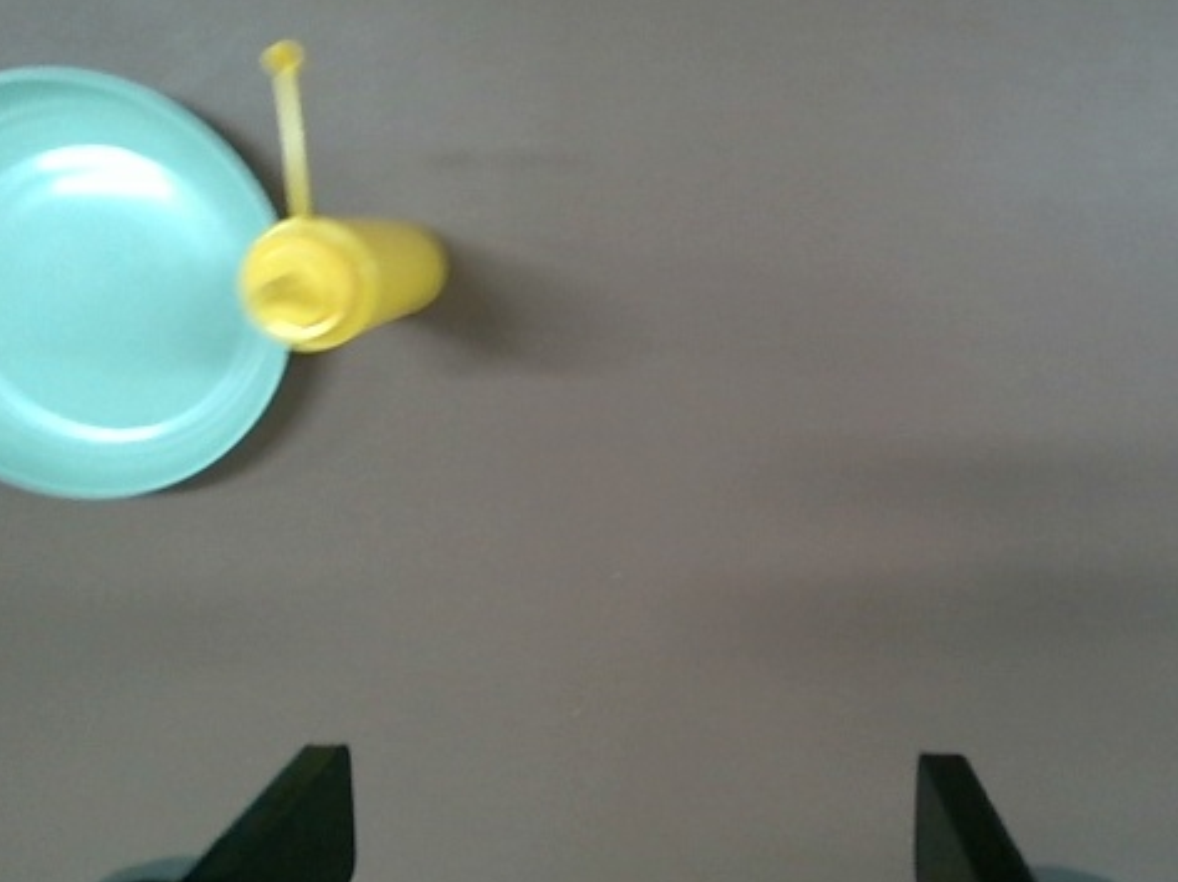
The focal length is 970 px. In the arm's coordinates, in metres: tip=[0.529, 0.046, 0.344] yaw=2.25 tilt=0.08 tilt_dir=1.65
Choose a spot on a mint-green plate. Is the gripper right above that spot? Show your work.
Mint-green plate: at (83, 355)
Spot straight below the gripper: (637, 433)
Error right in the picture ≈ -0.272 m
Error up in the picture ≈ 0.046 m
Picture right, in the arm's axes = (cos(yaw), sin(yaw)) = (cos(2.25), sin(2.25)) = (-0.628, 0.778)
Picture up, in the arm's axes = (-sin(yaw), cos(yaw)) = (-0.778, -0.628)
Move = error right × picture right + error up × picture up = -0.272 × (-0.628, 0.778) + 0.046 × (-0.778, -0.628) = (0.135, -0.241) m
New position = tip + move = (0.529, 0.046) + (0.135, -0.241) = (0.664, -0.195) m
Distance to move = √(0.135² + (-0.241)²) = 0.276 m
Lined up (within 0.02 m)? 0.276 ≥ 0.02, so no
